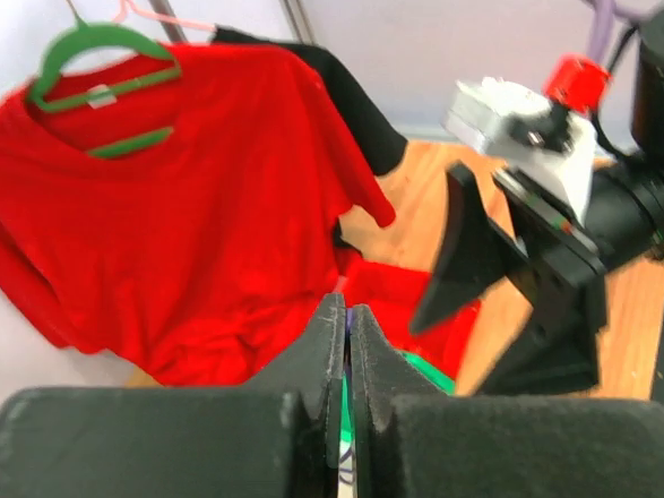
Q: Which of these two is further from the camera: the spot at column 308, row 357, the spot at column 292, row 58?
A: The spot at column 292, row 58
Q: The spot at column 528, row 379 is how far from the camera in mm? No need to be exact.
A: 254 mm
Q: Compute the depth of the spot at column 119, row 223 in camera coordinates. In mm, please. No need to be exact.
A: 616 mm
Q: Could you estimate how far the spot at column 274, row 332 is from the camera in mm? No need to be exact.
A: 737 mm
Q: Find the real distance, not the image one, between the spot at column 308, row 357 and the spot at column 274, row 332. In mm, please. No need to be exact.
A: 654 mm
